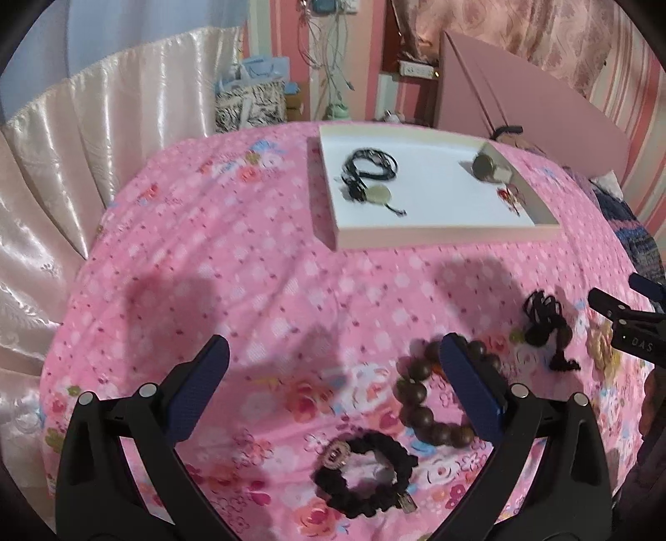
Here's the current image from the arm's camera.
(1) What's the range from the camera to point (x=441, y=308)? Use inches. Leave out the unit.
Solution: 8.7
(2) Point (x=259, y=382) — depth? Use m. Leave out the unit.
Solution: 0.177
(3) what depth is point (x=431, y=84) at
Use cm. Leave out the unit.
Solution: 85.6
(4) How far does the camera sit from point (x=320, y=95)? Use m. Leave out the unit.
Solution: 0.930
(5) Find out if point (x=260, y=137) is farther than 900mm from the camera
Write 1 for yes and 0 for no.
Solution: 0
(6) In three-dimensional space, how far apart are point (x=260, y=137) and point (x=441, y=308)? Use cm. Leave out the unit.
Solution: 39.9
